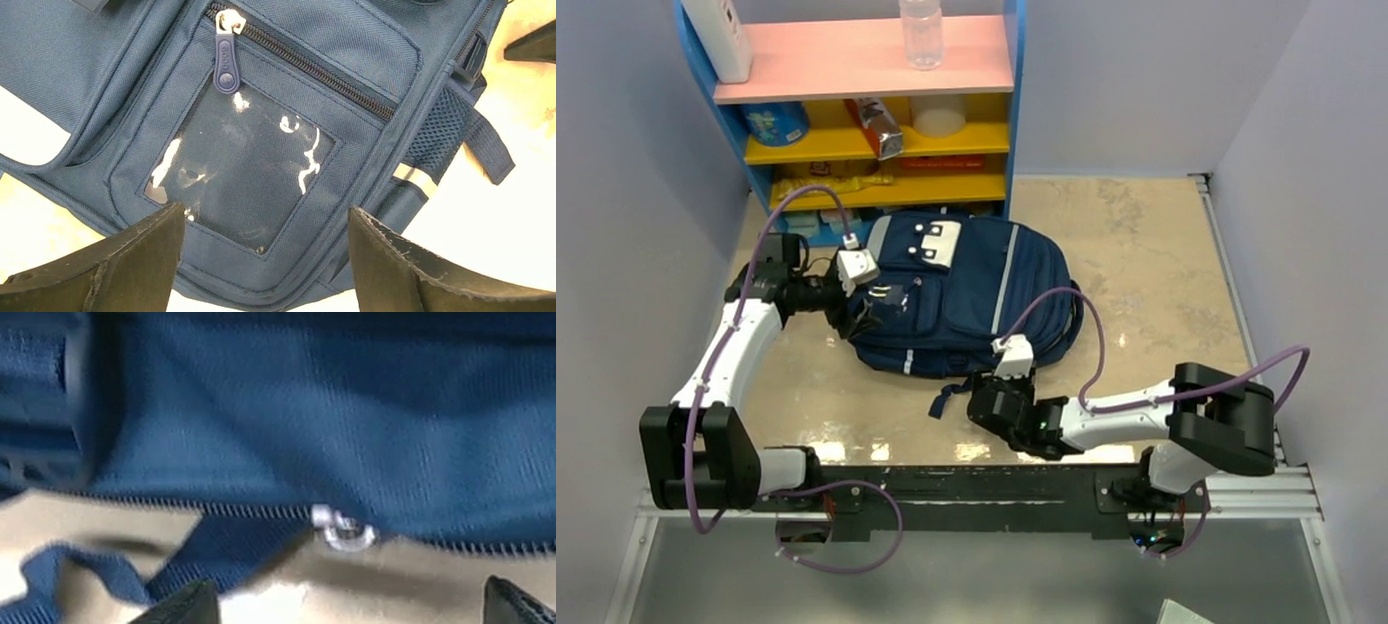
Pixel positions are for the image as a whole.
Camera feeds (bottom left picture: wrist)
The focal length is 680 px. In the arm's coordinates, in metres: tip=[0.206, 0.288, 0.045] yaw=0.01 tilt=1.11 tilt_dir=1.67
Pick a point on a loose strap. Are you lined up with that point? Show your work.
Loose strap: at (16, 616)
Where the gripper would land if it went straight down: (371, 609)
Error right in the image ~ -0.099 m
Error up in the image ~ -0.002 m
Image right, in the arm's axes = (cos(yaw), sin(yaw)) = (cos(0.01), sin(0.01)) = (1.000, 0.010)
Image up, in the arm's axes = (-sin(yaw), cos(yaw)) = (-0.010, 1.000)
Move = error right * image right + error up * image up = -0.099 * (1.000, 0.010) + (-0.002) * (-0.010, 1.000) = (-0.099, -0.003) m
Goal = tip + move = (0.206, 0.288) + (-0.099, -0.003) = (0.107, 0.285) m
Distance to move = sqrt((-0.099)**2 + (-0.003)**2) = 0.099 m
Lined up (within 0.02 m)? 0.099 >= 0.02, so no
